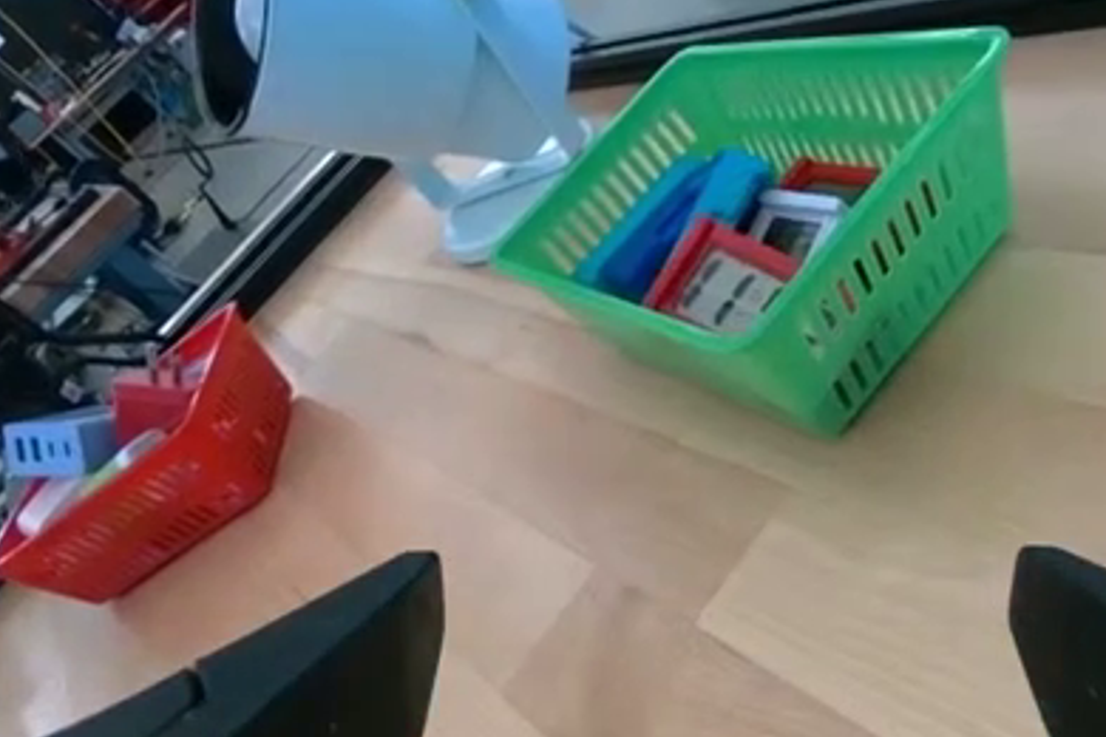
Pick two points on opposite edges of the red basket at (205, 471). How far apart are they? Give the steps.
Real size ≈ 15.5 cm
Edge pixels: (56, 592), (273, 364)
Size in the image = √((273 - 56)² + (592 - 364)²) = 315 px
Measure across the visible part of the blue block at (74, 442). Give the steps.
Real size ≈ 5.9 cm
Edge pixels: (3, 455), (115, 436)
Size in the image = √((115 - 3)² + (455 - 436)²) = 114 px
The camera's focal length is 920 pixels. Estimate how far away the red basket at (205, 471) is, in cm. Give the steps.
Depth = focal length × real size / size in the image = 920 × 15.5 / 315 = 45.3 cm
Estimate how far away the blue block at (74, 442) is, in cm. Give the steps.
Depth = focal length × real size / size in the image = 920 × 5.9 / 114 = 47.6 cm
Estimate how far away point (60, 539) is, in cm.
43.1
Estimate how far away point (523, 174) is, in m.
0.49
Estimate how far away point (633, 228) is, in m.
0.33
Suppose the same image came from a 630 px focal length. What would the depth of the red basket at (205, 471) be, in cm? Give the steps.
Depth = focal length × real size / size in the image = 630 × 15.5 / 315 = 31.0 cm
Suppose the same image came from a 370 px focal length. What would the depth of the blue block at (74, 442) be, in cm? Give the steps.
Depth = focal length × real size / size in the image = 370 × 5.9 / 114 = 19.1 cm
